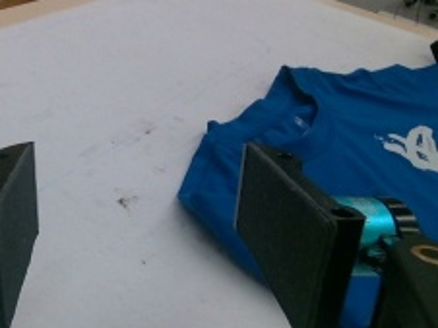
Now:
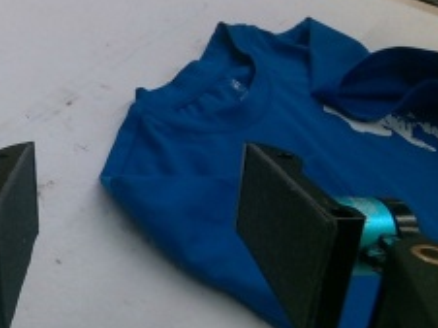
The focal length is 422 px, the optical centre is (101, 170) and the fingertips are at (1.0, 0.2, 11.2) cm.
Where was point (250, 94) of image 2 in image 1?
[313, 130]
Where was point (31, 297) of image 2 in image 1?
[110, 295]
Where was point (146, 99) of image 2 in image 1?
[217, 131]
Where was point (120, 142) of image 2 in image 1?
[194, 167]
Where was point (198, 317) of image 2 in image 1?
[266, 319]
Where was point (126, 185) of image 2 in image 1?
[204, 202]
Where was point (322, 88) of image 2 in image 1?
[383, 127]
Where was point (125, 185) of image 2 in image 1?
[203, 202]
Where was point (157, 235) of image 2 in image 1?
[229, 246]
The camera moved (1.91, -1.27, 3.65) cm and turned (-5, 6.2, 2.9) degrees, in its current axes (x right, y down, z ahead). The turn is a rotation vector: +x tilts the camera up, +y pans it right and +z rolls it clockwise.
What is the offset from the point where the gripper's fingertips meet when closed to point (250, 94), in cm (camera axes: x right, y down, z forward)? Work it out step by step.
Match in image 1: (313, 130)
Lens distortion: small
With the camera's turn undone = (313, 130) rotated by (5, -6.2, -2.9) degrees = (258, 86)
Parallax in x = 258 - 250 = 8 px, too small to triangulate
Depth ≈ 29.1 cm
Right of the camera = (x - centre x) · depth / focal length = (250 - 101) · 29.1 / 422 = 10.3 cm
Down from the camera = (y - centre y) · depth / focal length = (94 - 170) · 29.1 / 422 = -5.2 cm
From the fingertips = (right, down, depth) - fingertips = (10.3, -5.2, 29.1) - (1.0, 0.2, 11.2) = (9.3, -5.4, 17.9) cm
Is that point where the fingertips would close? no
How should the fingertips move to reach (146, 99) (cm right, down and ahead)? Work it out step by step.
Match in image 1: (217, 131)
Lens distortion: small
With the camera's turn undone = (217, 131) rotated by (5, -6.2, -2.9) degrees = (167, 90)
Parallax in x = 167 - 146 = 21 px
Pixels from centre = 167 - 101 = 66 px
Depth = (focal length · move right - pixels from centre · move ahead) / parallax = (422 · 1.91 - 66 · 3.65) / 21 = (806.02 - 240.9) / 21 = 565.12 / 21 = 26.9 cm
Right of the camera = (x - centre x) · depth / focal length = (146 - 101) · 26.9 / 422 = 2.9 cm
Down from the camera = (y - centre y) · depth / focal length = (99 - 170) · 26.9 / 422 = -4.5 cm
From the fingertips = (right, down, depth) - fingertips = (2.9, -4.5, 26.9) - (1.0, 0.2, 11.2) = (1.9, -4.7, 15.7) cm
Is that point where the fingertips would close? no
